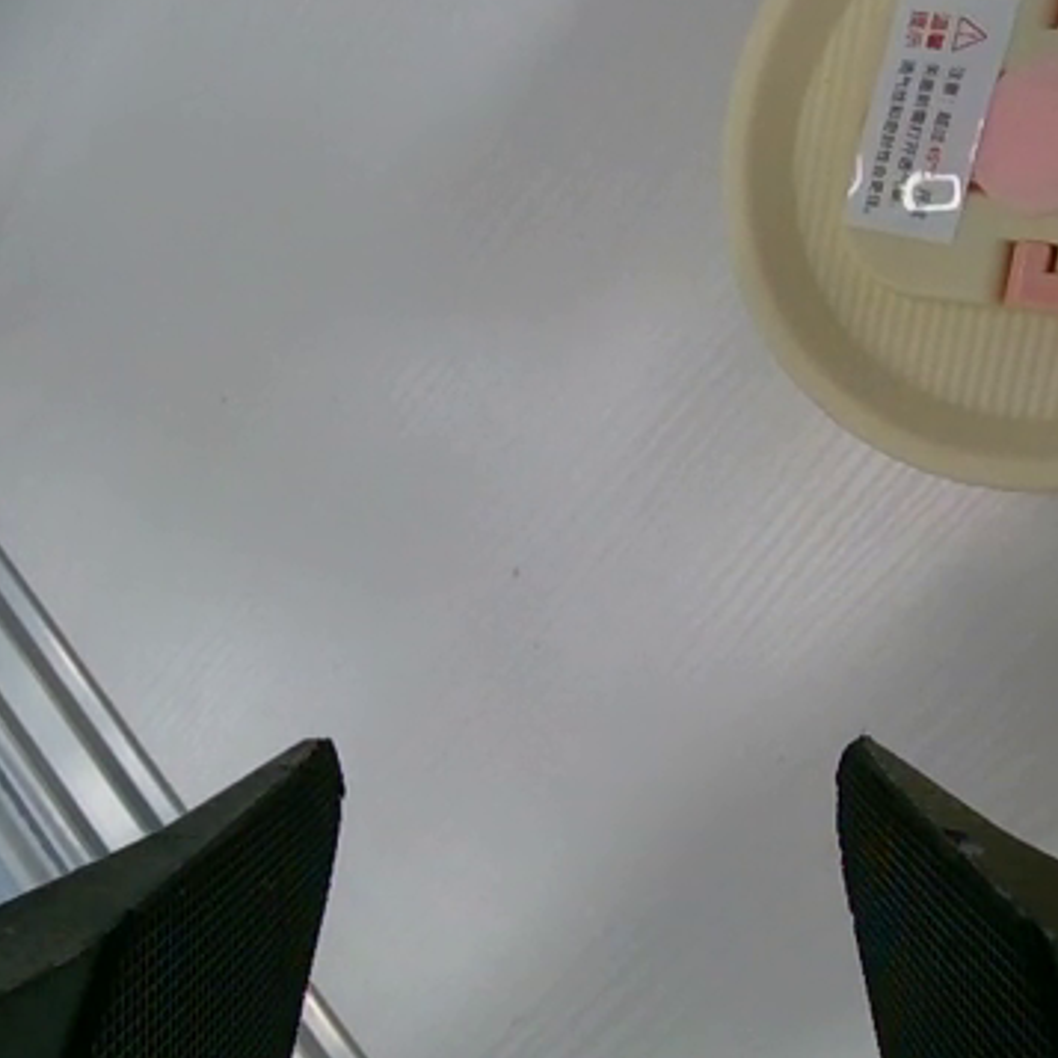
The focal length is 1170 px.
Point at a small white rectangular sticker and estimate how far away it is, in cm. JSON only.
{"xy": [949, 42], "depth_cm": 19.0}
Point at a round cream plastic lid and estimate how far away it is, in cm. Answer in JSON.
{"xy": [976, 383], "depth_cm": 19.9}
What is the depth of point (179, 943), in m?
0.09
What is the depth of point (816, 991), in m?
0.30
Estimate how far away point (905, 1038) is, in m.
0.12
